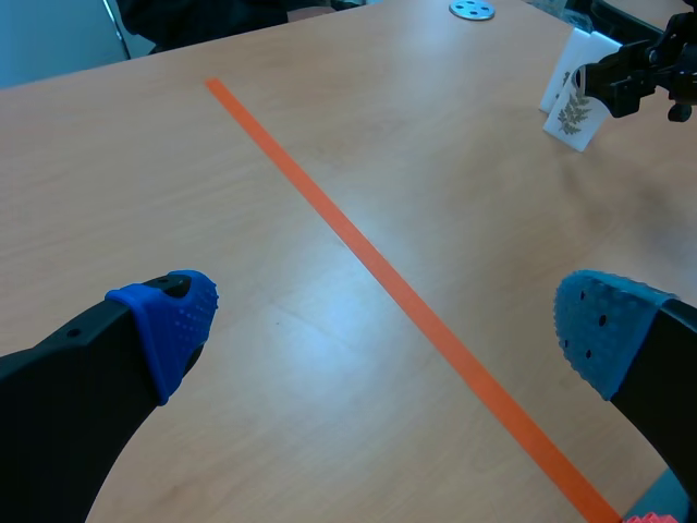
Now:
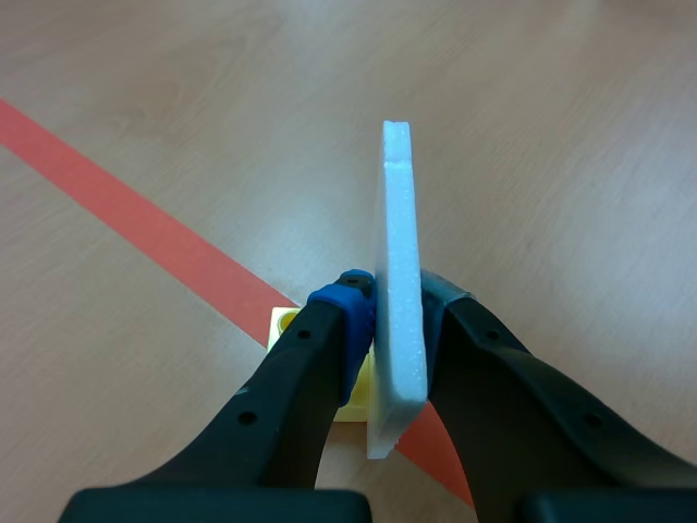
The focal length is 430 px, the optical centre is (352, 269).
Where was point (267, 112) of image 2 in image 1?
[383, 168]
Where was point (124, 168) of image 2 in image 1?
[313, 173]
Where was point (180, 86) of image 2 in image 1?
[345, 143]
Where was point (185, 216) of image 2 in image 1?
[337, 202]
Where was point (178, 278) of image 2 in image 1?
[329, 225]
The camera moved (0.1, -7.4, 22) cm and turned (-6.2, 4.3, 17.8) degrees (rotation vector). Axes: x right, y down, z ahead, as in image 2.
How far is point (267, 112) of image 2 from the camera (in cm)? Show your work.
Match in image 1: (383, 168)
Lens distortion: small
Corrected for the turn = (383, 168) rotated by (6.2, -4.3, -17.8) degrees = (311, 118)
Parallax in x = 311 - 267 = 44 px
Pixels from centre = 311 - 352 = -41 px
Depth = (focal length * move right - pixels from centre * move ahead) / parallax = (430 * 0.1 - (-41) * 22) / 44 = (43 - (-902)) / 44 = 945 / 44 = 21.5 cm
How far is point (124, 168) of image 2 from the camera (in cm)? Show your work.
Match in image 1: (313, 173)
Lens distortion: small
Corrected for the turn = (313, 173) rotated by (6.2, -4.3, -17.8) degrees = (243, 145)
Parallax in x = 243 - 124 = 119 px
Pixels from centre = 243 - 352 = -109 px
Depth = (focal length * move right - pixels from centre * move ahead) / parallax = (430 * 0.1 - (-109) * 22) / 119 = (43 - (-2398)) / 119 = 2441 / 119 = 20.5 cm
